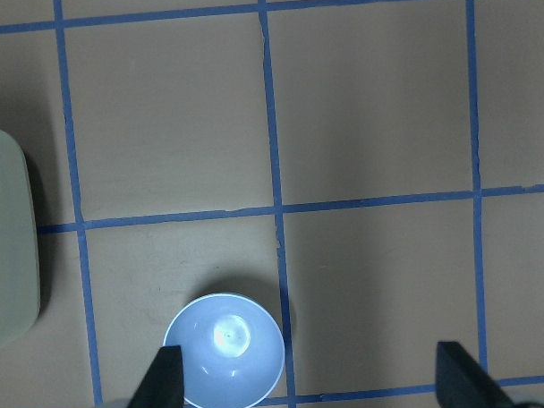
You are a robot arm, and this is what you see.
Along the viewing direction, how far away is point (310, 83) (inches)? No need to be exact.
19 inches
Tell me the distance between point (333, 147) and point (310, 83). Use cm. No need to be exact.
8 centimetres
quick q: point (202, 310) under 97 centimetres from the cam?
yes
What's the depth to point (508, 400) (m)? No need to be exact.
0.11 metres
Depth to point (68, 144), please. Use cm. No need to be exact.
50 centimetres
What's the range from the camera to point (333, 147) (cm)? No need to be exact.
50 centimetres
